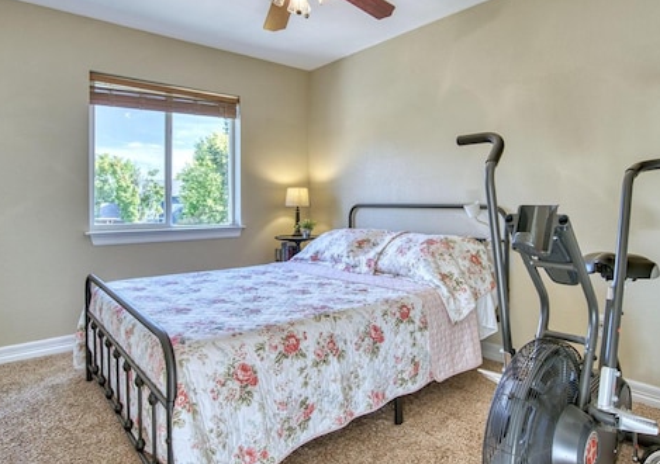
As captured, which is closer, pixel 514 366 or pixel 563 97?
pixel 514 366

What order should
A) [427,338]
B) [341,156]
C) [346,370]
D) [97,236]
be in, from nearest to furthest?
[346,370] → [427,338] → [97,236] → [341,156]

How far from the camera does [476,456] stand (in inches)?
75.1

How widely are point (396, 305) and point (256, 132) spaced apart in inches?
106

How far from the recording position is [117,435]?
219 cm

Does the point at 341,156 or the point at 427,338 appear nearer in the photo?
the point at 427,338

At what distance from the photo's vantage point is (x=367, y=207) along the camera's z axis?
3.98 m

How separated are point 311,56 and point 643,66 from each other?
2.83m

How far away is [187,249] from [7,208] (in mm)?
1281

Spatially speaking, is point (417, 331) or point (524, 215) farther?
point (417, 331)

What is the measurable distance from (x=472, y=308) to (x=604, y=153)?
3.81 ft

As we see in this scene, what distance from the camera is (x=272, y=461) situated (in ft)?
5.53

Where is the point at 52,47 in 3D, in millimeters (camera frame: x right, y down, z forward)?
(-1985, -1339, 3316)

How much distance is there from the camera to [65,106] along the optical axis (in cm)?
339

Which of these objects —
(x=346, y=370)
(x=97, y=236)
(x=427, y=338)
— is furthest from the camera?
(x=97, y=236)

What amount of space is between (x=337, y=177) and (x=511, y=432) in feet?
10.8

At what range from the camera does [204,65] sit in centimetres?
396

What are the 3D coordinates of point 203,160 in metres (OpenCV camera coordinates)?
(-1.14, -0.65, 4.12)

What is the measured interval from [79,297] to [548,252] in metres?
3.42

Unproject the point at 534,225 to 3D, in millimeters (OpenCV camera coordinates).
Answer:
(656, -20, 1362)

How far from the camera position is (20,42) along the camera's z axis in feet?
10.5

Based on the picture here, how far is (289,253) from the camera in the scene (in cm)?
415

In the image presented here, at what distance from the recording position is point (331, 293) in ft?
7.93
